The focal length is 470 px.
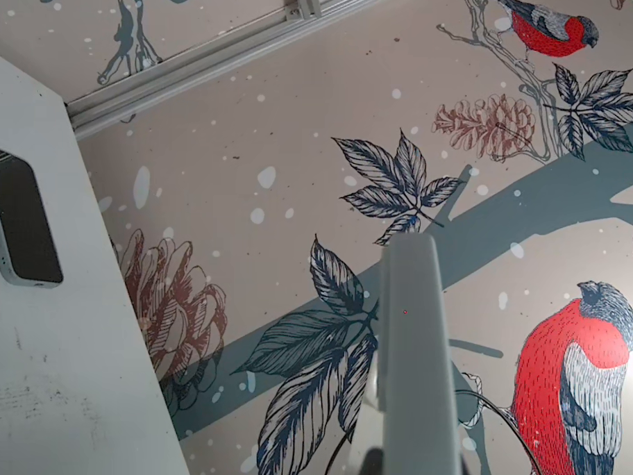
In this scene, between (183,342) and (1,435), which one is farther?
(183,342)

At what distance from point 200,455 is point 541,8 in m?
0.871

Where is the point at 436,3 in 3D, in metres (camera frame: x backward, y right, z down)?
(-0.789, 0.217, -0.392)

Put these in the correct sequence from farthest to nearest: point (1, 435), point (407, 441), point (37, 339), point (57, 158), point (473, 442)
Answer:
point (57, 158)
point (473, 442)
point (37, 339)
point (1, 435)
point (407, 441)

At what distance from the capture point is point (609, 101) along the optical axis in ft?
2.257

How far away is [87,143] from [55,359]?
0.431 meters

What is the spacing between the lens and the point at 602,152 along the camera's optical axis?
2.225 feet

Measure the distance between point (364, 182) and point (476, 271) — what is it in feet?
0.728

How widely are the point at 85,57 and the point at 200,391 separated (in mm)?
495

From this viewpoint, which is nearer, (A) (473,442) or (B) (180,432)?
(A) (473,442)

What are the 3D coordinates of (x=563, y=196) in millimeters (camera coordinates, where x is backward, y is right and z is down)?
(-683, 394, -61)

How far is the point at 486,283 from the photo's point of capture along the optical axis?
69.2 cm

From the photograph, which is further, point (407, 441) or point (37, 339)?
point (37, 339)

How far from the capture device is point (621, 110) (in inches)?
26.80

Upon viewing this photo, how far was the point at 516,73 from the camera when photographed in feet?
2.403

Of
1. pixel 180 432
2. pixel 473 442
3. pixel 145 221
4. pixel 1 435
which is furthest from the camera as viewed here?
pixel 145 221

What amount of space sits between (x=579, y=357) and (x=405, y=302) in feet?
2.294

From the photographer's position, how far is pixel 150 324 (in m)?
0.798

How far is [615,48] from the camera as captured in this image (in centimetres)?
70.0

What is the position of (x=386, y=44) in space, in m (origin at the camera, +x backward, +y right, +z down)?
(-0.792, 0.126, -0.316)

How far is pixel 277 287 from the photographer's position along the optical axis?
2.498ft

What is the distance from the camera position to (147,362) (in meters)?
0.707

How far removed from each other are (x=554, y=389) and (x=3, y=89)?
2.721 feet
